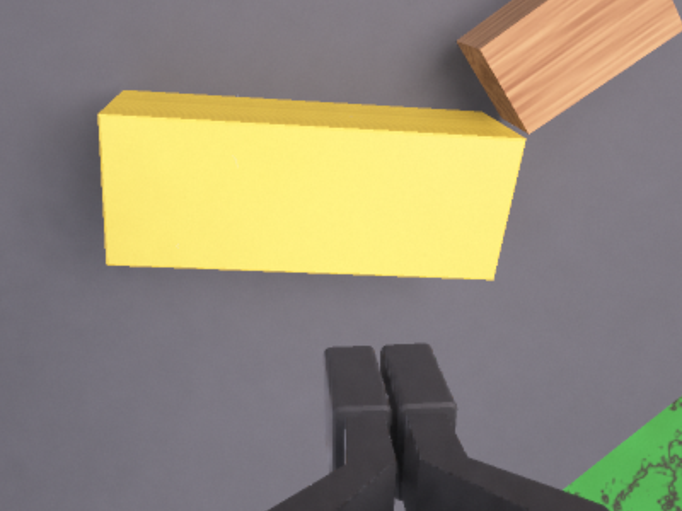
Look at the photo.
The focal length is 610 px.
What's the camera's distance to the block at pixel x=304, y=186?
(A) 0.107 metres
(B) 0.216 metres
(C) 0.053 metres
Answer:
(B)
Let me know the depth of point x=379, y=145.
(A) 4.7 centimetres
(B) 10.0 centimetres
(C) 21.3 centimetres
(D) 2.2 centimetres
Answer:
(C)
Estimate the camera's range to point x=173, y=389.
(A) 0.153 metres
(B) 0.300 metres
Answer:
(B)
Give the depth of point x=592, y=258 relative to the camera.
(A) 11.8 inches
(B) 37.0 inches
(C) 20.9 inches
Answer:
(A)
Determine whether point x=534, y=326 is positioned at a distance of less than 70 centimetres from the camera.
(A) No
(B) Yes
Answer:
(B)
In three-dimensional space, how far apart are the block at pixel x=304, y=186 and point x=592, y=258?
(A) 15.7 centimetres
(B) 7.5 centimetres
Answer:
(A)
